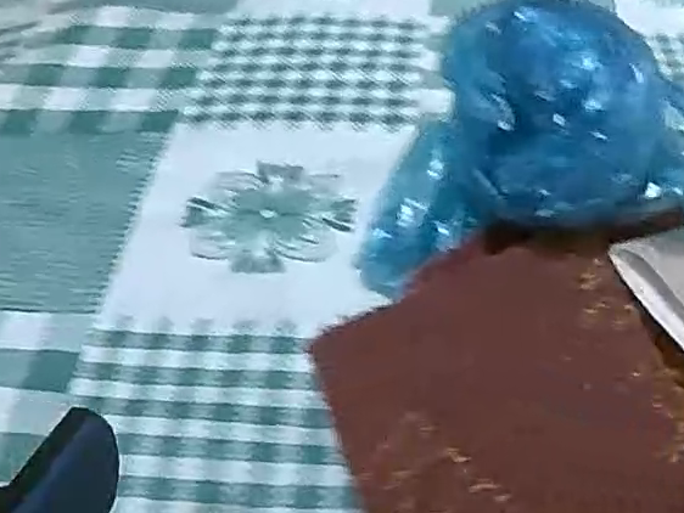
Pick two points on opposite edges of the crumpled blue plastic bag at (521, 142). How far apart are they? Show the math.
Real span ≈ 4.4 cm
Endpoints: (491, 1), (540, 231)
Span in pixels = √((540 - 491)² + (231 - 1)²) = 235 px
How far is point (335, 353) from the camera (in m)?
0.147
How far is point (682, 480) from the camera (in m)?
0.121
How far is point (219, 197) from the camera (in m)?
0.213
